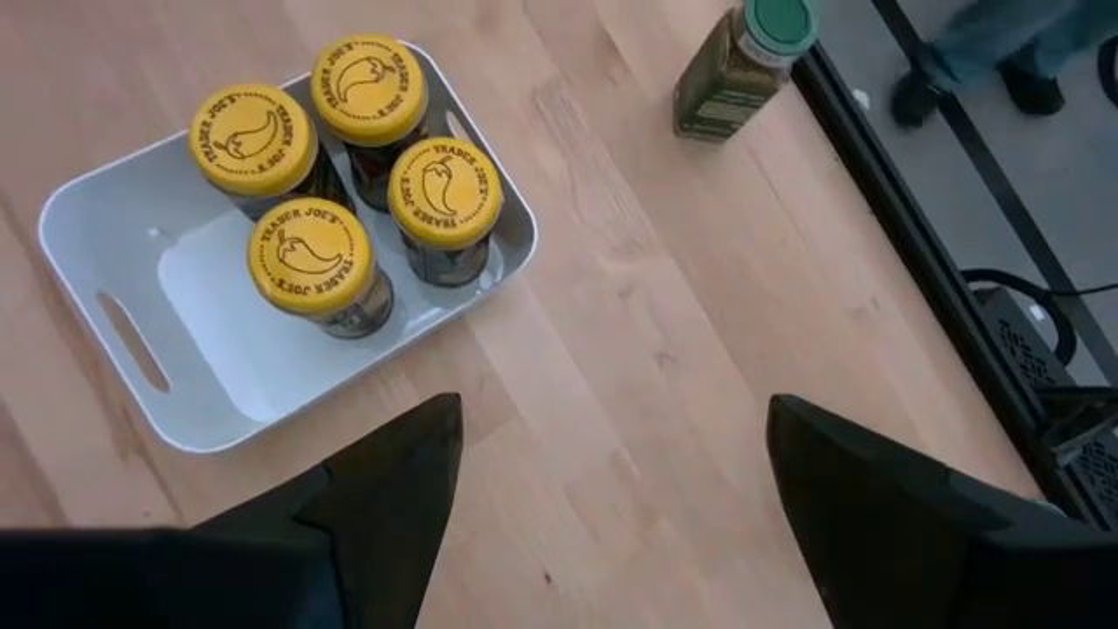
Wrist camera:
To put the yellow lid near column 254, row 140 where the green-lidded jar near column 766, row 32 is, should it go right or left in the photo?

right

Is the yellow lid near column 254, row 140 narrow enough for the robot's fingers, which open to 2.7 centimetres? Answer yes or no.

no

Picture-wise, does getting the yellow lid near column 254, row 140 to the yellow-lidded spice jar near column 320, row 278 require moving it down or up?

down

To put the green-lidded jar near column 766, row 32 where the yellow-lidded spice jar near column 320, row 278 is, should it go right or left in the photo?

left

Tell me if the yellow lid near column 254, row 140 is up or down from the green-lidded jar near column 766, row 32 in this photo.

down

